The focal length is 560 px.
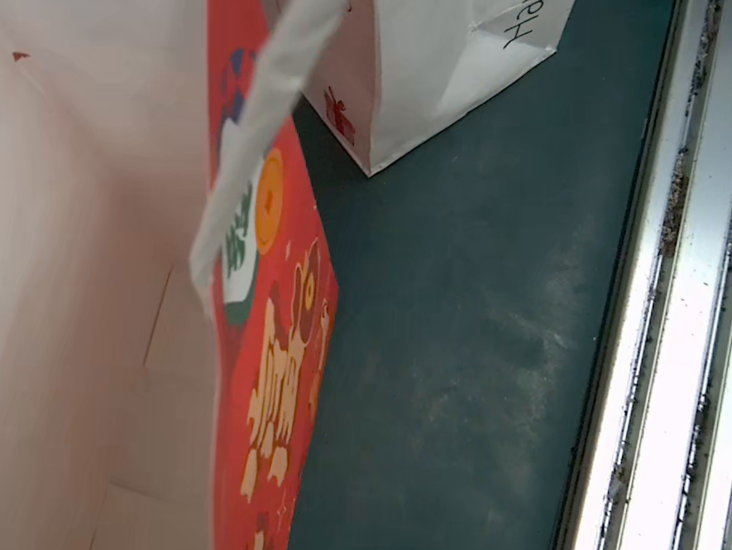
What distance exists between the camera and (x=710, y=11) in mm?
412

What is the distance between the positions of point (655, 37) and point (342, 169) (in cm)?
20.2

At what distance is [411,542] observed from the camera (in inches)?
12.05

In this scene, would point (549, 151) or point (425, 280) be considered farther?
point (549, 151)

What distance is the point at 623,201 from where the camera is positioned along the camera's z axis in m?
0.369

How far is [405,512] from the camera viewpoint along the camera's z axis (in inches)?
12.22

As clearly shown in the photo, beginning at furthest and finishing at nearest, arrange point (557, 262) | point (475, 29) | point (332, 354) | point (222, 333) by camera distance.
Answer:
1. point (557, 262)
2. point (332, 354)
3. point (475, 29)
4. point (222, 333)

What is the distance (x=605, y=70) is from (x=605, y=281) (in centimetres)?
12.8

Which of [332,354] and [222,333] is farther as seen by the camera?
[332,354]

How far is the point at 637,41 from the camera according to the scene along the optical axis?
40.2cm

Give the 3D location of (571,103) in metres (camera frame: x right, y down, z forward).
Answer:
(0.118, -0.097, 0.388)

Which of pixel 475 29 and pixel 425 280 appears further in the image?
pixel 425 280

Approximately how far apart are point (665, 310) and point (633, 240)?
39mm

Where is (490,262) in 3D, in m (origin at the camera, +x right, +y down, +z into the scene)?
(0.066, -0.006, 0.355)

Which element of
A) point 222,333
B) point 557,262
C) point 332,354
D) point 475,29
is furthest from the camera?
point 557,262

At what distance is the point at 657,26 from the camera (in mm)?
405

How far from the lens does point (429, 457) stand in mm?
320

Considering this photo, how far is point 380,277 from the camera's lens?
13.78 inches

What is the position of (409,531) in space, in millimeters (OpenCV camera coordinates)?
(20, 127, 308)

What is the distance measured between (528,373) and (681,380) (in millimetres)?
71

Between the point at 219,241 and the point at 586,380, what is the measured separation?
0.954 feet

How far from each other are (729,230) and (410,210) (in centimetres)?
16.4

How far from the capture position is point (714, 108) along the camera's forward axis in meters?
0.387
